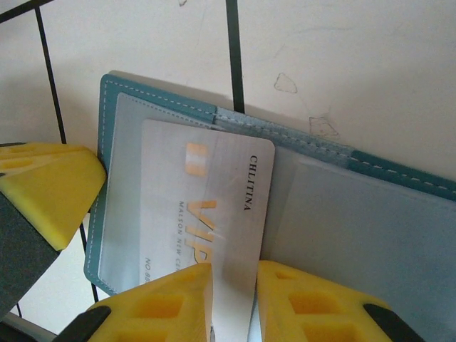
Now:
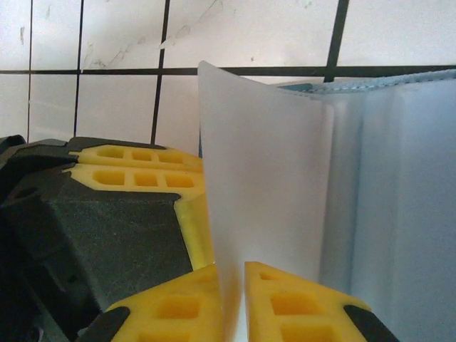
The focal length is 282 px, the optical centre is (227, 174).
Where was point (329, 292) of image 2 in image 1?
on the gripper
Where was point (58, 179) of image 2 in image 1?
out of view
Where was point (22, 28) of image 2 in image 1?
out of view
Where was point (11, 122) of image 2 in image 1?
out of view
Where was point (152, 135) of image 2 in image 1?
[52, 87]
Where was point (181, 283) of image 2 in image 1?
on the gripper
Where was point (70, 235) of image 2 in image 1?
out of view
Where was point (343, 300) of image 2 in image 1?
on the gripper
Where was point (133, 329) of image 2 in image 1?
on the gripper
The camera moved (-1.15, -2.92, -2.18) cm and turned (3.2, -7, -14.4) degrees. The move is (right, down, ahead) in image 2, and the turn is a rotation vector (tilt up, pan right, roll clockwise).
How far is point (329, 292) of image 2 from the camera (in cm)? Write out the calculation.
Match in image 1: it moves with the camera, so can't triangulate
Depth by eye ≈ 6.9 cm
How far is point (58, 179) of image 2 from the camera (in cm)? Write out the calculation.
Match in image 1: out of view, so can't triangulate
Depth by eye ≈ 8.8 cm
